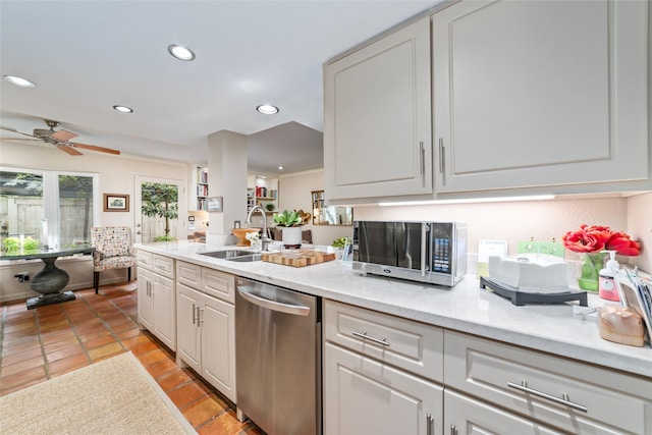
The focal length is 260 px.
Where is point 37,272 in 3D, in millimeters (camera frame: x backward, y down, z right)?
(-3836, 820, -4304)

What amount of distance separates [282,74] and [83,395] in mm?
2629

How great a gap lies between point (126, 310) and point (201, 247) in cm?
169

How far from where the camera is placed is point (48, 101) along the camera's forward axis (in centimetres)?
221

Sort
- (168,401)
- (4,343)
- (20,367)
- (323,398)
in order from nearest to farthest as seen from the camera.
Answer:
(323,398)
(168,401)
(20,367)
(4,343)

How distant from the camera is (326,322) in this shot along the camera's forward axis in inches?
45.5

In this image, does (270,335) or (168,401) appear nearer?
(270,335)

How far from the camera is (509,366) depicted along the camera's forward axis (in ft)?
2.47

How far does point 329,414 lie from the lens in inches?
45.1

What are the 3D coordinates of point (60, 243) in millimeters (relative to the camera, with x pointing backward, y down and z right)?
(-4137, 426, -4265)

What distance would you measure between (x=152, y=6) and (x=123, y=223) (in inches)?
182

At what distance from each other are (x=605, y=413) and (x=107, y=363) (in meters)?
3.05

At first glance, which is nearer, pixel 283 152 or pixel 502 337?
pixel 502 337

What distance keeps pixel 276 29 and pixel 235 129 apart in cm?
171

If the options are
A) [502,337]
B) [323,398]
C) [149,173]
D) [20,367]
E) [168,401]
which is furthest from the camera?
[149,173]

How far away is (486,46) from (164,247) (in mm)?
3035

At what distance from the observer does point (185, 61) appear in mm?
1664

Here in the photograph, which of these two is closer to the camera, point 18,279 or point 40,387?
point 40,387

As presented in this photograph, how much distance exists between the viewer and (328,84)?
5.24ft

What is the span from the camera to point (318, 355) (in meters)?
1.17

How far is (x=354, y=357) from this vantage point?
1.07 meters

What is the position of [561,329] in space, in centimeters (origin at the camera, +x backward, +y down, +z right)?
(-74, 32, 68)

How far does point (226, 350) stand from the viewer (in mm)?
1639
